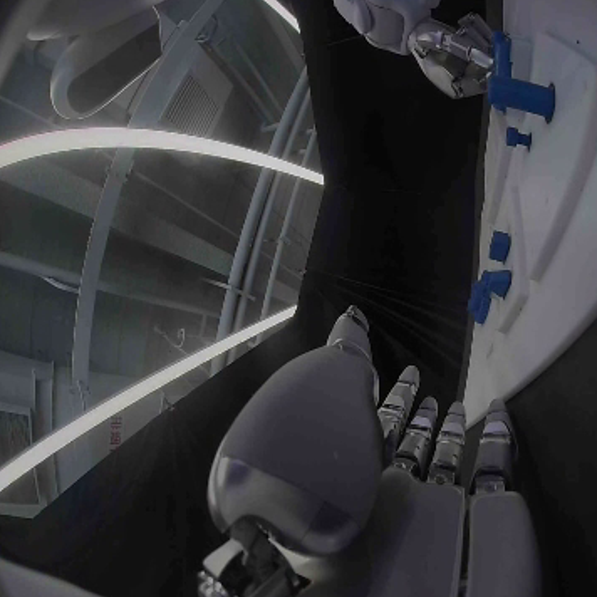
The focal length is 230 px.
Measured from the camera, the closer of the spot at pixel (477, 302) and the spot at pixel (171, 138) is the spot at pixel (477, 302).
The range from the camera to the spot at pixel (503, 398) is 11 centimeters.
Relative to the camera, the spot at pixel (218, 108) is deeper than the spot at pixel (155, 433) by 157 centimeters.
Depth-wise, of the spot at pixel (532, 317) and the spot at pixel (505, 181), the nearer is the spot at pixel (532, 317).
